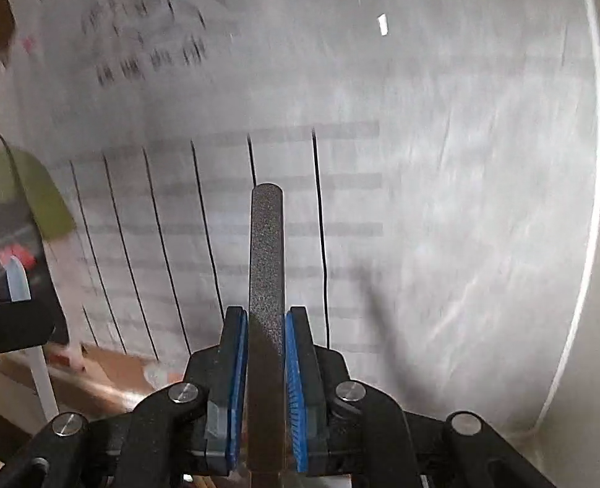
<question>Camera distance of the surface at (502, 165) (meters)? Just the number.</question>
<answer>0.198</answer>
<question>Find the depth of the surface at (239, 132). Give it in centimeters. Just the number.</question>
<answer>22.9</answer>
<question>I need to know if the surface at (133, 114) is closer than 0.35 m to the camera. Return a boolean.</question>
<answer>True</answer>
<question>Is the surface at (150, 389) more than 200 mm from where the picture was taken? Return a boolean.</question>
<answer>True</answer>
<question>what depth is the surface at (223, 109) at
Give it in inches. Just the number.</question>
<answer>8.9</answer>
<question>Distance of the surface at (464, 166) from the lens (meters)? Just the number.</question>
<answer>0.204</answer>
